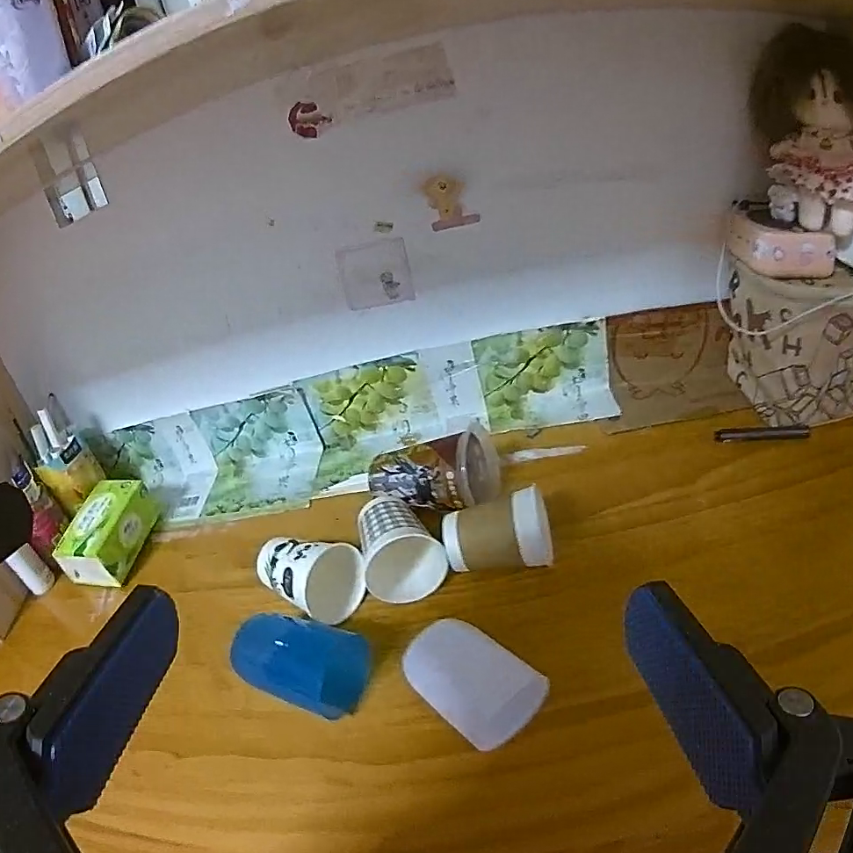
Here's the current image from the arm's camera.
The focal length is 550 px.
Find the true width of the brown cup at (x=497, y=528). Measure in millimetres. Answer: 55 millimetres.
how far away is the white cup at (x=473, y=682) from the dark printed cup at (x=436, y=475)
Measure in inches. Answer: 7.8 inches.
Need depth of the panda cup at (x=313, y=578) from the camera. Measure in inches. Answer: 16.3 inches.
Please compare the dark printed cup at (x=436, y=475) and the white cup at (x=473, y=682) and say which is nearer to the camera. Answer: The white cup.
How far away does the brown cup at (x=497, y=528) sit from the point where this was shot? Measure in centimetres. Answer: 41.6 centimetres.
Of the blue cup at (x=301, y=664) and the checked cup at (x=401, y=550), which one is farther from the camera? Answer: The checked cup.
